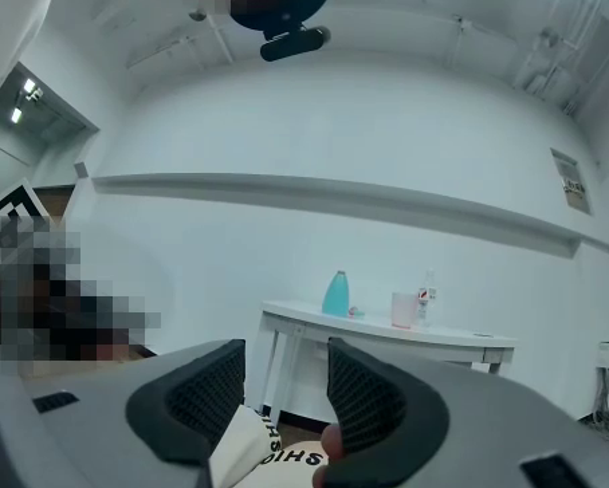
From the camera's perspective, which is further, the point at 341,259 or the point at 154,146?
the point at 154,146

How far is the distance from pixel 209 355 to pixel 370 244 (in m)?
1.209

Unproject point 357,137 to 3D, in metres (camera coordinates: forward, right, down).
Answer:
(1.247, 0.364, -0.712)

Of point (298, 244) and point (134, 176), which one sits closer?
point (298, 244)

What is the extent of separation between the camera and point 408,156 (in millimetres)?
1162

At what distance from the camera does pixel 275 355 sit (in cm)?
108.4

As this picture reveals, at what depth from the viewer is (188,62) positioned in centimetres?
177.5

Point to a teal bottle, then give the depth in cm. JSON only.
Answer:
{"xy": [336, 294], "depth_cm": 60.7}

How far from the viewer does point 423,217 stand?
3.945 feet

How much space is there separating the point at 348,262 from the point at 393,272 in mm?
276

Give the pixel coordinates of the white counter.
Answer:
(466,339)

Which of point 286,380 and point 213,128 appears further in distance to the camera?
point 213,128

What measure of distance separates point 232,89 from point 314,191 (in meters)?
1.402

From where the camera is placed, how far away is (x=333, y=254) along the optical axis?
1221mm

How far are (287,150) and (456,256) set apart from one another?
50.59 inches

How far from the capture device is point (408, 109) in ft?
4.150

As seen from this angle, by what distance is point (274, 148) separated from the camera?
51.57 inches

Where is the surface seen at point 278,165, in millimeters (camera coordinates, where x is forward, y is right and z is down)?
(1264, -168, -518)

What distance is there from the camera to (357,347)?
0.096 meters
